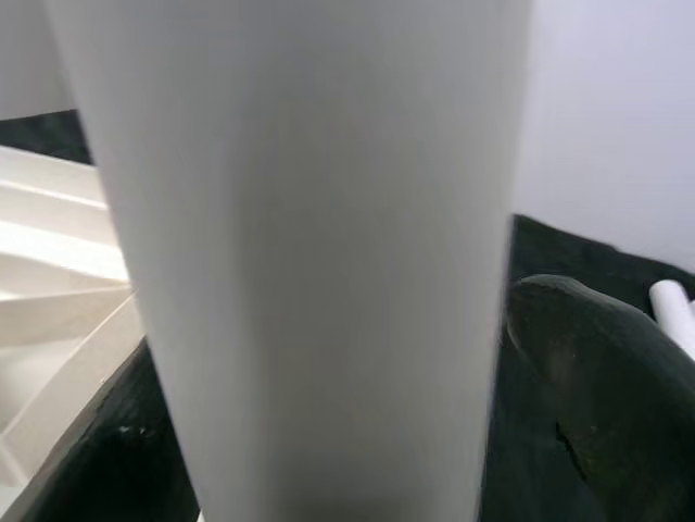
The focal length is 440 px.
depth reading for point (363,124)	44 mm
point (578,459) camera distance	73 mm
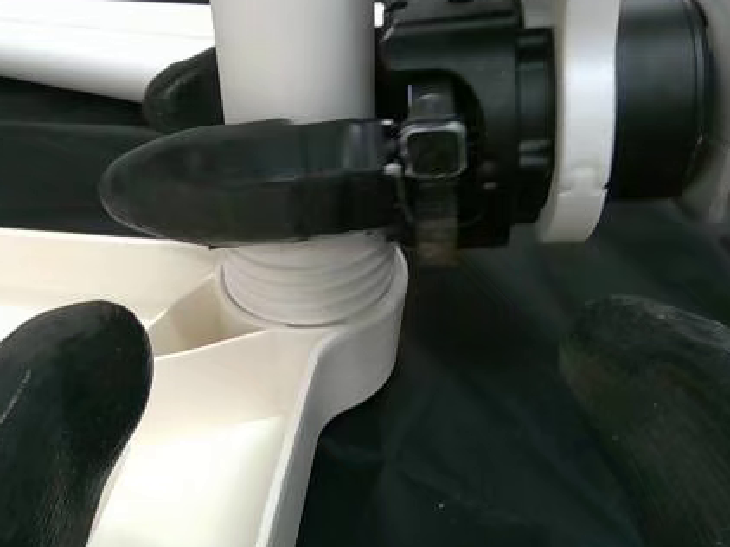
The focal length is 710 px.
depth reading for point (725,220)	157 mm
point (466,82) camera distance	146 mm
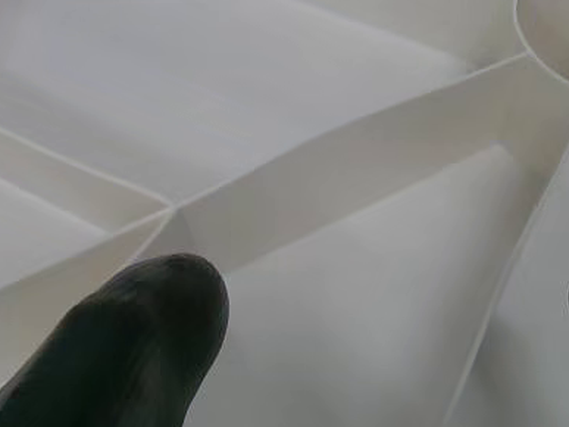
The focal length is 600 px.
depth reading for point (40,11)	222 mm
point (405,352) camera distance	139 mm
